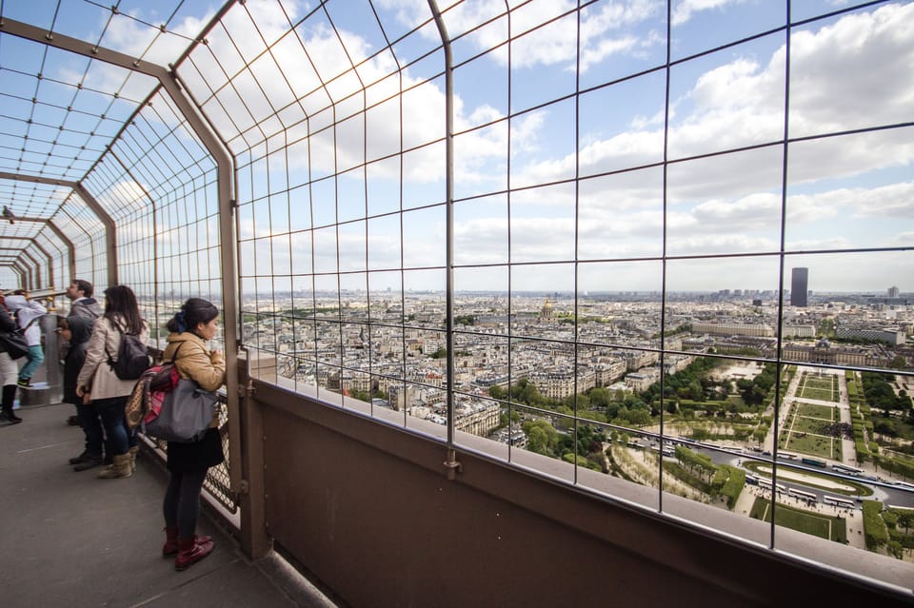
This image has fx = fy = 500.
- How long would the person leaning on railing near <194, 452> be if I held it up to a ruler (feet)?
= 5.6
- Is the black backpack near <129, 358> or the person leaning on railing near <194, 452> the nearer one?
= person leaning on railing
- Could you tell me whether the shoulder bag near <184, 414> would fit into a gap 0.8 ft wide?
= no
- Roughly how far is the shoulder bag near <184, 414> from the man in dark jacket near <70, 373> in the actual scene (feet)?
= 8.5
- Estimate the distance from the camera to the shoulder bag near <184, 414>. [feet]
= 9.6
